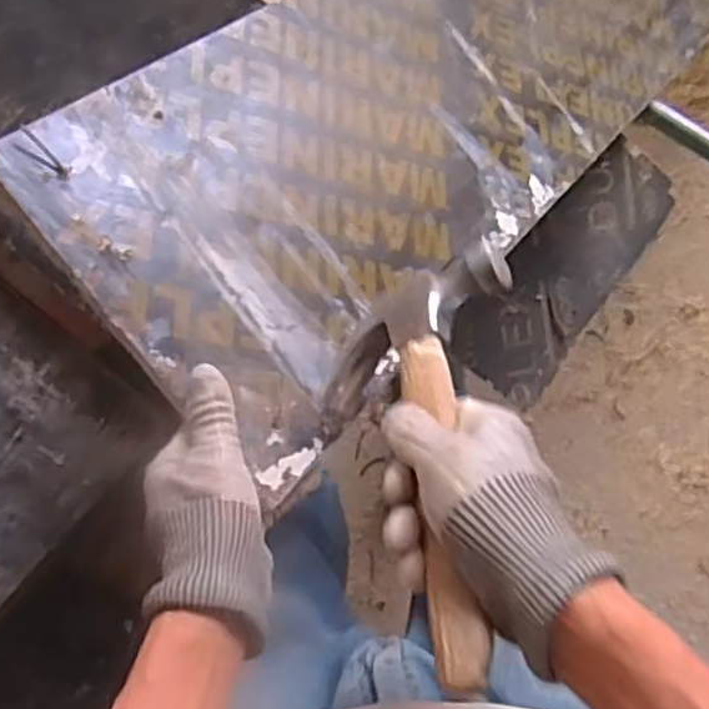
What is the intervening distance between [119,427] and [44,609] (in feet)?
0.852

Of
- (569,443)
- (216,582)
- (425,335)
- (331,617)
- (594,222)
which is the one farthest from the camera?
(569,443)

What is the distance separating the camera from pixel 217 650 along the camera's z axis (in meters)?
0.415

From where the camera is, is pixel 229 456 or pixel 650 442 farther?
pixel 650 442

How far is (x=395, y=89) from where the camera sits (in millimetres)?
645

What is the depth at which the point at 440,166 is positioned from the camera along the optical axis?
2.129 feet

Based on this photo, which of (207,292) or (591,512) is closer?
(207,292)

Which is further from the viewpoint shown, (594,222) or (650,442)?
(650,442)

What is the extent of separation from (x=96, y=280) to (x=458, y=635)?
0.277 meters

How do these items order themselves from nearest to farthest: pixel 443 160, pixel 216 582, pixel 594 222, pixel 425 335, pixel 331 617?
pixel 216 582 < pixel 425 335 < pixel 443 160 < pixel 331 617 < pixel 594 222

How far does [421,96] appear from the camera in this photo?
65.7cm

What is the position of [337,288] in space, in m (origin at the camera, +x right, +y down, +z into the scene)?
(-0.012, -0.046, 0.565)

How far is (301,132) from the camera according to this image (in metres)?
0.586

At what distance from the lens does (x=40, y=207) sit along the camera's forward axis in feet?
1.529

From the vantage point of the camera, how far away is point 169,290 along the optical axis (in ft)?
1.638

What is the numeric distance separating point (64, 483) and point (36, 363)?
0.357 ft

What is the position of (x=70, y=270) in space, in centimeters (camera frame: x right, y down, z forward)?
(-16.5, -4.9, 47.1)

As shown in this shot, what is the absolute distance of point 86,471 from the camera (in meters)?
0.724

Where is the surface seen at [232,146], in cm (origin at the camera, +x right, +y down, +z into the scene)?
(-8.4, -14.3, 55.1)

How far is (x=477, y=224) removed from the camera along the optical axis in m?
0.657

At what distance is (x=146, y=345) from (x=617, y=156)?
57.6cm

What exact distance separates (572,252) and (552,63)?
0.198 m

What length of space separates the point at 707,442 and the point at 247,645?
1193 millimetres
